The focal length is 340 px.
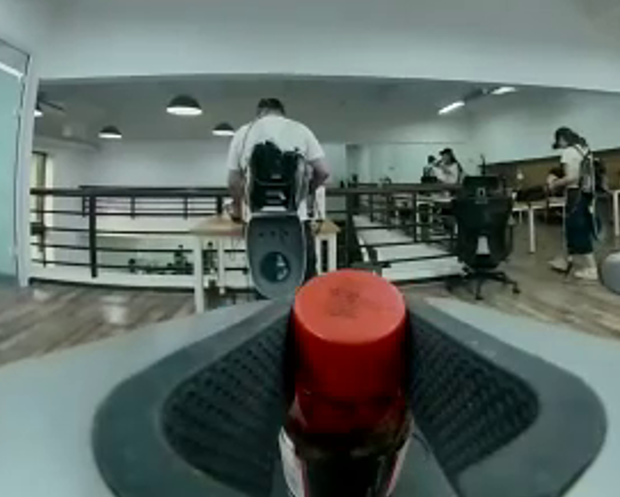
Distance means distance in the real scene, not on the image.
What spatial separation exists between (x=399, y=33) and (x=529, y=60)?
5.772ft

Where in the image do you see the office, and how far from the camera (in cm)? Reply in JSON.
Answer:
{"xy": [355, 46], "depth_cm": 312.1}

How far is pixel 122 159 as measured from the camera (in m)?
5.471

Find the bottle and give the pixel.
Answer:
[346,358]

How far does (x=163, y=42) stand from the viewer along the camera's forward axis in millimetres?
2983

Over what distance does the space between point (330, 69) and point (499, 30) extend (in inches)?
87.45

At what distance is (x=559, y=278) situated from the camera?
3.158m

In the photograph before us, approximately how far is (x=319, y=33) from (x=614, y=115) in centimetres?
527.3

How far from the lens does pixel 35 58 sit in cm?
276.0

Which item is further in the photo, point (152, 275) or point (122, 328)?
point (152, 275)

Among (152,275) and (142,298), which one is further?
(152,275)

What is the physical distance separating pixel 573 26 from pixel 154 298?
6003mm

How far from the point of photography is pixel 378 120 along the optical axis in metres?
5.192

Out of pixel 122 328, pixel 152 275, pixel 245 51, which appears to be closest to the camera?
pixel 122 328

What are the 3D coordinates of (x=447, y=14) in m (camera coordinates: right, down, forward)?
(1.583, -2.586, 3.110)

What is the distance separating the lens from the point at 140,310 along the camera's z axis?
2920 mm

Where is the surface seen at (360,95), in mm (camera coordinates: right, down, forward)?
(813, -2459, 5160)

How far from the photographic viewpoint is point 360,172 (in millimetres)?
5455

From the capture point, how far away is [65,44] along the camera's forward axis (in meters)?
2.898
